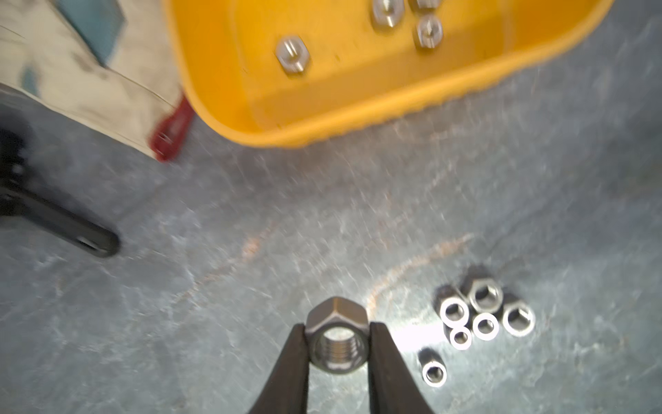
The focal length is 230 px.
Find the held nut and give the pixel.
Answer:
(339, 339)

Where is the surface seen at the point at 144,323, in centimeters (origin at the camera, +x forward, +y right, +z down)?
(21.6, -17.6, 10.5)

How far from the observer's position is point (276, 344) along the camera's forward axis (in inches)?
8.06

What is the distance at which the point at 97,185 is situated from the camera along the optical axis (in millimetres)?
218

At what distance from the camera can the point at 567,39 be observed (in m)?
0.12

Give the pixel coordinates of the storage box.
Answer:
(322, 121)

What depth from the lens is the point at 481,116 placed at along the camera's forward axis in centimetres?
18.6

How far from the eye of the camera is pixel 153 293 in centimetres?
21.5

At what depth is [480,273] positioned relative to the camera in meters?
0.19

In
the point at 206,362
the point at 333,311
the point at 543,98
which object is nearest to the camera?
the point at 333,311

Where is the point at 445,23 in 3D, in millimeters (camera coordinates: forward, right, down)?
(184, 89, -134)

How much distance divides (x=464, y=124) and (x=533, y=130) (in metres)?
0.05

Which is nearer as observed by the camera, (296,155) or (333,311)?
(333,311)

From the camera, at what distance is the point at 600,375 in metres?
0.18

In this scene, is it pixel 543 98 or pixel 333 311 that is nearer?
pixel 333 311

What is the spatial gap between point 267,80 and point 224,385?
10.06 inches

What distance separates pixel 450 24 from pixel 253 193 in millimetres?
206

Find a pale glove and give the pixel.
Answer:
[89, 81]

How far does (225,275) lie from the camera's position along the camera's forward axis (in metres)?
0.21

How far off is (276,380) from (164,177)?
0.698 feet

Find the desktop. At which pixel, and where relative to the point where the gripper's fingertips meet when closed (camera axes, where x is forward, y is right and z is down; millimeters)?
[215, 215], offset (113, -106, -41)
